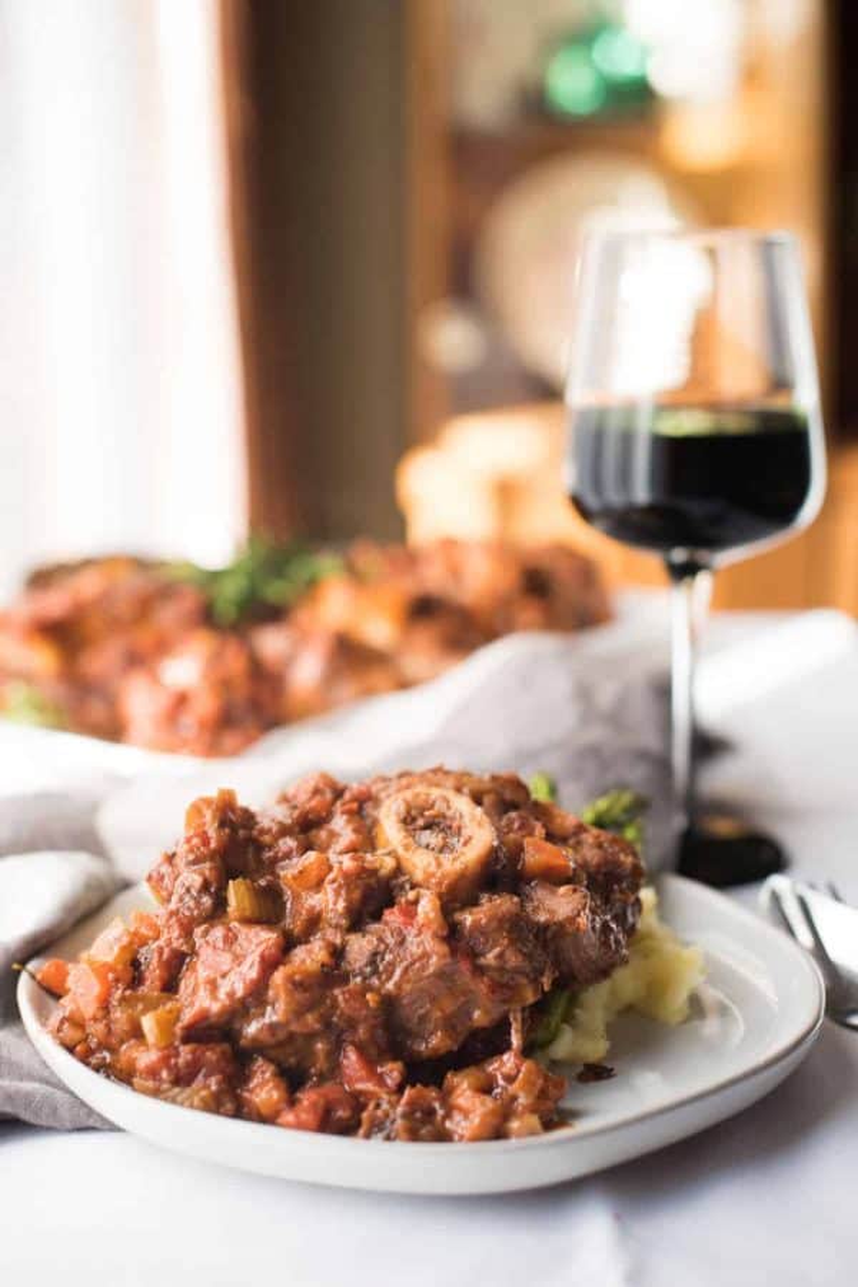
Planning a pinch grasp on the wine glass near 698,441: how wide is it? About 10.0 centimeters.
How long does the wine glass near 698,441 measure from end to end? About 26.3 centimeters, I think.
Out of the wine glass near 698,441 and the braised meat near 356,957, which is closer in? The braised meat is nearer the lens.
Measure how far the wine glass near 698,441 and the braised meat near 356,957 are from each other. They're about 35.9 centimeters apart.
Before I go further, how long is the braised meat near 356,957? Somewhere around 17.0 centimeters.
